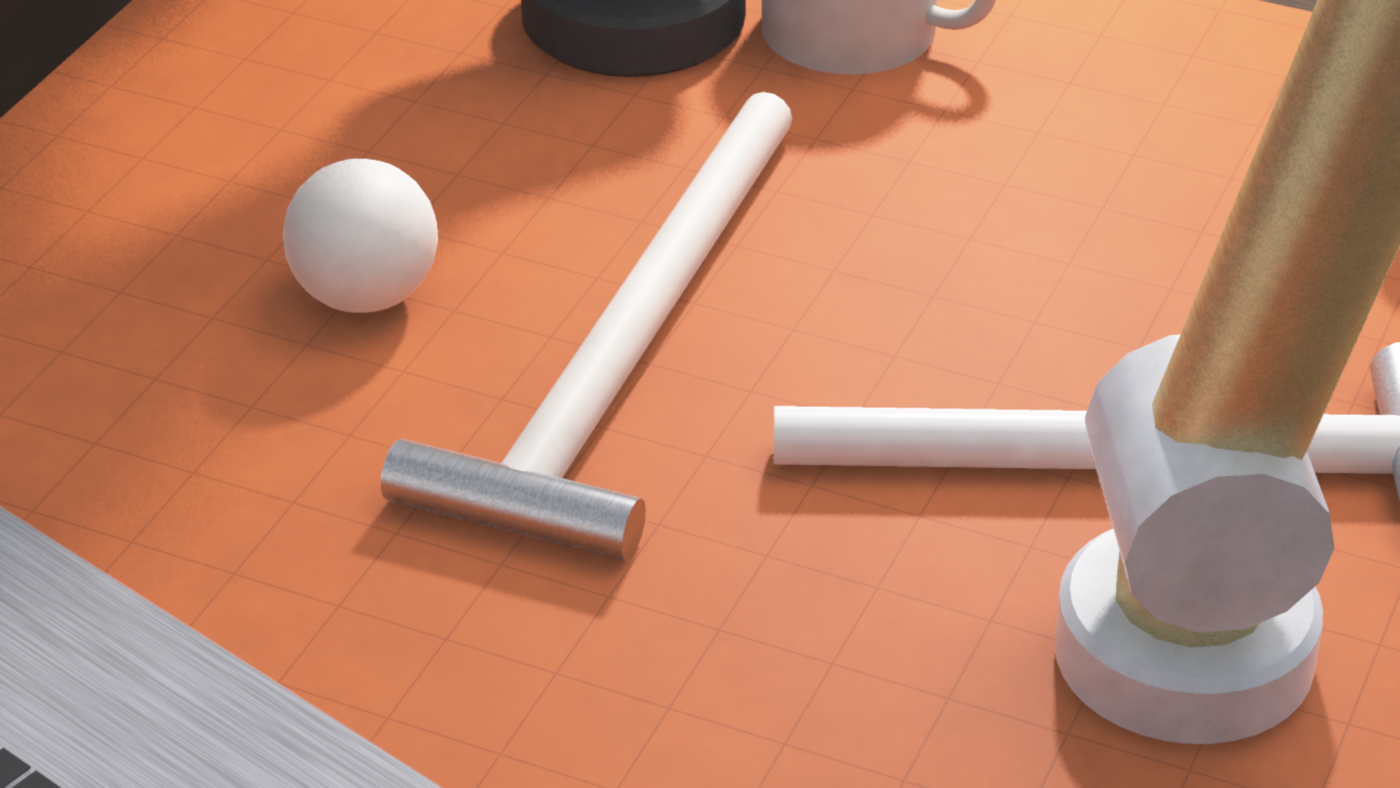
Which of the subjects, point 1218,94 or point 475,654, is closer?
point 475,654

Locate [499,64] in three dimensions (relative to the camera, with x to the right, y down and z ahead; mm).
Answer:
(-103, -169, 1601)

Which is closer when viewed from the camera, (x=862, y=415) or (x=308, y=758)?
(x=308, y=758)

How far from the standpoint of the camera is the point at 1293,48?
1610 mm

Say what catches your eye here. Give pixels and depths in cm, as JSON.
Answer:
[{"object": "hammer", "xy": [594, 376], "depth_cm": 135.8}]

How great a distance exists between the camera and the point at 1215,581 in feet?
3.830

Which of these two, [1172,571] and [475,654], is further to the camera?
[475,654]

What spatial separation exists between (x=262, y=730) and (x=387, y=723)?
5.0 centimetres

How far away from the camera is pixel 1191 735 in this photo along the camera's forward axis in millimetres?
1206

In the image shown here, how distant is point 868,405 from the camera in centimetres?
138.0

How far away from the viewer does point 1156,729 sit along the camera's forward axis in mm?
1208

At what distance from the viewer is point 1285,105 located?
1.086 meters

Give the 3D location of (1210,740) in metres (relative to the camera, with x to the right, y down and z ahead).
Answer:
(0.198, 0.134, 1.207)

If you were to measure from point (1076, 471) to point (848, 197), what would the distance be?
226mm

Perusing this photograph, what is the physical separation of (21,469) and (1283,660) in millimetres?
544

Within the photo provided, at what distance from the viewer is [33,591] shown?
1.267 metres

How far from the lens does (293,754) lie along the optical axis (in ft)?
3.917

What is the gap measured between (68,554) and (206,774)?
0.480ft
